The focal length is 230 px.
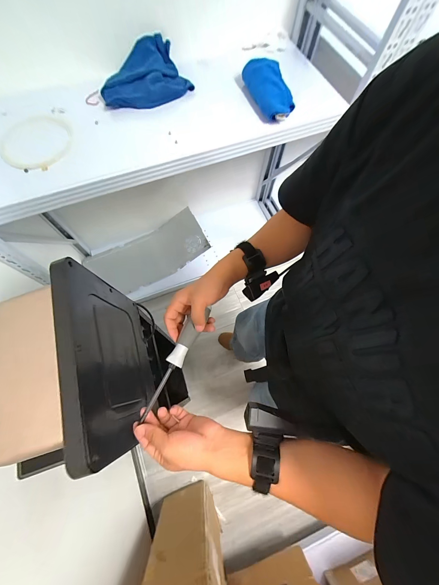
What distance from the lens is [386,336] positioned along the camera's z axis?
8.18 inches

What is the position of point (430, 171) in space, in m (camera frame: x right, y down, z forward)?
(0.163, -0.094, 0.181)

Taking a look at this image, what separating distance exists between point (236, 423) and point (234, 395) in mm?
131

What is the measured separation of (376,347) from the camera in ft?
0.699

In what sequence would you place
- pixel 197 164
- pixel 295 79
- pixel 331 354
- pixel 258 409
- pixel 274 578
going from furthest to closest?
pixel 295 79 → pixel 274 578 → pixel 197 164 → pixel 258 409 → pixel 331 354

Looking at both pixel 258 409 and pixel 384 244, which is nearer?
pixel 384 244

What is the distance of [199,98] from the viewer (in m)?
0.744

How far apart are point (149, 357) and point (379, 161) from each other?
2.339 feet

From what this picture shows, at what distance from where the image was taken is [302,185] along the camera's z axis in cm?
35.8

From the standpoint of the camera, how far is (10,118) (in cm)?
70.1

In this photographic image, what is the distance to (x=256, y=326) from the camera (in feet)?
2.140

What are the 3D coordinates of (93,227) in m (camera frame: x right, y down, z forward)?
(-0.659, -0.341, 1.226)

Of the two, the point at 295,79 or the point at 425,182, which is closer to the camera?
the point at 425,182

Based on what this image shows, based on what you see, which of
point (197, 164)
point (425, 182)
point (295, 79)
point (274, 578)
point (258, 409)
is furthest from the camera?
point (295, 79)

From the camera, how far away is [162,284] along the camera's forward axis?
132.8 centimetres

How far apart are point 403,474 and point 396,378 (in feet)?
0.324

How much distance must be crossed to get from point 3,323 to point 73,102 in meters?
0.665

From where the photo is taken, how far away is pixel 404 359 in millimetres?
190

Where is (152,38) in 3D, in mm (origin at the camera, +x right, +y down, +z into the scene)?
(-191, -731, 673)

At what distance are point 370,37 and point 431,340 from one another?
1370mm

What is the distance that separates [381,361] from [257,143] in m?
0.690

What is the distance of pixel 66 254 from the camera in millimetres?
1240

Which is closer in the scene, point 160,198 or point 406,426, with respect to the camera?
point 406,426
